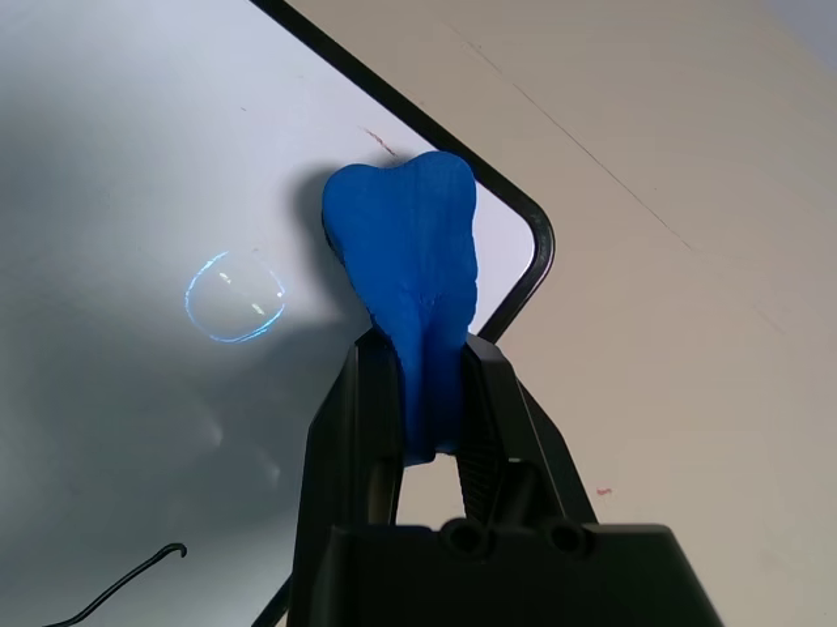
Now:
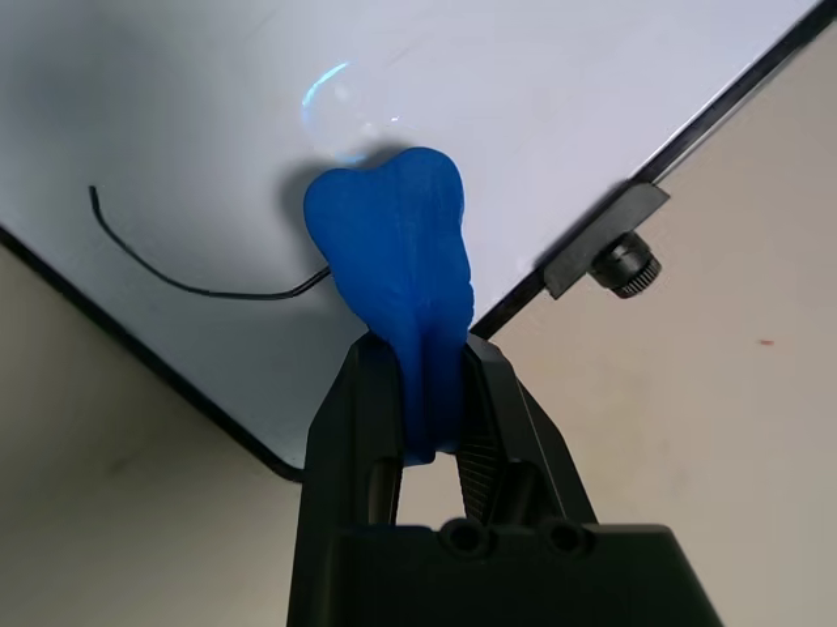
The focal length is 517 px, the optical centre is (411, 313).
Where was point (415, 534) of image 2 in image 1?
on the gripper
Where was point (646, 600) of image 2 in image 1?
on the gripper
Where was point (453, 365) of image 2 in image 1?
on the gripper
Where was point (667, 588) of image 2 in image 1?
on the gripper
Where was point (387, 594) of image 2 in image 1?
on the gripper
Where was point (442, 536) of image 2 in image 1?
on the gripper
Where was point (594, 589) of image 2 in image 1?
on the gripper
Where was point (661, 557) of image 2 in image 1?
on the gripper
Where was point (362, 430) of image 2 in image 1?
on the gripper
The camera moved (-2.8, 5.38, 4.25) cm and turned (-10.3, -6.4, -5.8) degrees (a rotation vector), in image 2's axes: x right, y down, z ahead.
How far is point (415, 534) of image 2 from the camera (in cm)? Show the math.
Same point in image 1: it moves with the camera, so can't triangulate
Depth by eye ≈ 6.5 cm
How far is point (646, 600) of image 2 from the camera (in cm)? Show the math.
Same point in image 1: it moves with the camera, so can't triangulate
Depth by eye ≈ 6.0 cm
